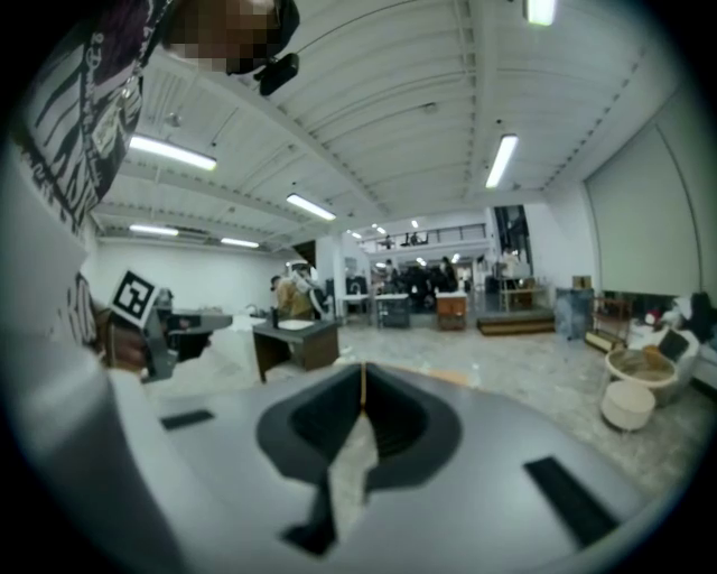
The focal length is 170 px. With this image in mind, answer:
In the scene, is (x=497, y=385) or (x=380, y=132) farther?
(x=380, y=132)

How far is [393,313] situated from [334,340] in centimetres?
270.4

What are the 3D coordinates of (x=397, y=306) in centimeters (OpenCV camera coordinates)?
(81.6, 58.3, 402.7)

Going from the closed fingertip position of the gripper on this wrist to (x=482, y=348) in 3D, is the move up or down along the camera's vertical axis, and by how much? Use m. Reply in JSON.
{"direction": "down", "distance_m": 0.969}

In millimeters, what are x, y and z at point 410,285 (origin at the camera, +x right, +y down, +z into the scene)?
(1238, 69, 4345)

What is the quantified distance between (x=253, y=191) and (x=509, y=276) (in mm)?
5559

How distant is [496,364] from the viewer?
167.5 cm

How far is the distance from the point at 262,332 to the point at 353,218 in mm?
3767

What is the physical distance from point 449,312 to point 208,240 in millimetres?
6990

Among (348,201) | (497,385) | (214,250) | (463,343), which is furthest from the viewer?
(214,250)

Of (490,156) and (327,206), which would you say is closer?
(490,156)

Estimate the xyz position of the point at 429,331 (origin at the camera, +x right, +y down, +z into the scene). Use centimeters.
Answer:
(143.7, 105.9, 345.6)

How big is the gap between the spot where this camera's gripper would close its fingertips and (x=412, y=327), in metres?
4.042

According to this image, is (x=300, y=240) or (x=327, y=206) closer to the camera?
(x=327, y=206)

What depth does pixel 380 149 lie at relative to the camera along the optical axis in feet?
6.333

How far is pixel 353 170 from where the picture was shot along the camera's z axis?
7.848ft

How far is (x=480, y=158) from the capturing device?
1890 mm

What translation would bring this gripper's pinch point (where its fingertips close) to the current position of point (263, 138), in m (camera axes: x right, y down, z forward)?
(-1.181, -1.771, 1.356)

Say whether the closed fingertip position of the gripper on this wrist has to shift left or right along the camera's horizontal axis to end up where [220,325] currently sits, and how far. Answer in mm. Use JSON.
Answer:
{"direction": "left", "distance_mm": 229}

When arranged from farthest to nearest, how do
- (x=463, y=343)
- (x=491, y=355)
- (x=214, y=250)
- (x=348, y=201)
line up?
(x=214, y=250)
(x=348, y=201)
(x=463, y=343)
(x=491, y=355)

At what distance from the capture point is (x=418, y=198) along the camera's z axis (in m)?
3.426

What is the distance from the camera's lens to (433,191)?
307.0 centimetres

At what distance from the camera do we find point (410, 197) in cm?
337.8

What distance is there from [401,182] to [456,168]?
982mm

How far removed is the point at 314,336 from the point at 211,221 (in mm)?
4416

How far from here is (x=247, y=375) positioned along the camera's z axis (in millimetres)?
1835

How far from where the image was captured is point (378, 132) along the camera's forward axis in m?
1.630
